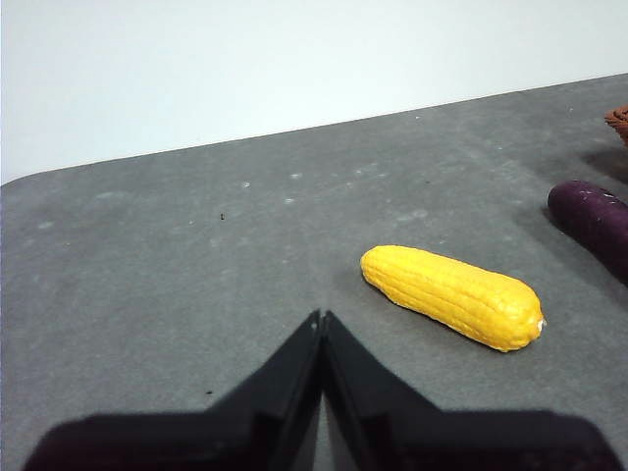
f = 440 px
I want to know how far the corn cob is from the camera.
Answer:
28.7 centimeters or so.
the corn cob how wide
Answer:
Probably around 4.3 centimeters.
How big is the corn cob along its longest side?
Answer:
Roughly 13.5 centimeters.
